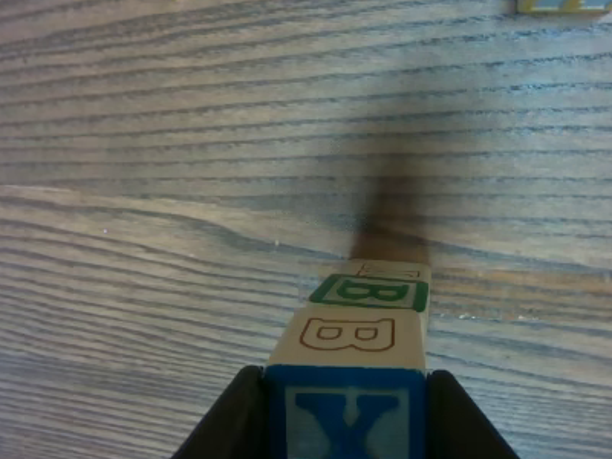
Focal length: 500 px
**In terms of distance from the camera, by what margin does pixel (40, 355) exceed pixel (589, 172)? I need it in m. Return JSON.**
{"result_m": 0.069}

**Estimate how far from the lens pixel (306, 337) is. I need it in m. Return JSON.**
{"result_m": 0.099}

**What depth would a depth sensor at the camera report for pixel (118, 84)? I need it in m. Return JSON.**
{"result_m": 0.194}

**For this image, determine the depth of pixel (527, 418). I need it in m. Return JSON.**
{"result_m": 0.173}

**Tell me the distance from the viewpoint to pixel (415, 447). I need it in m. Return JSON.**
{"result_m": 0.084}

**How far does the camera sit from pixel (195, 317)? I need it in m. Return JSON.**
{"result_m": 0.201}

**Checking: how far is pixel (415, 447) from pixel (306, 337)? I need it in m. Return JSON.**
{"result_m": 0.028}

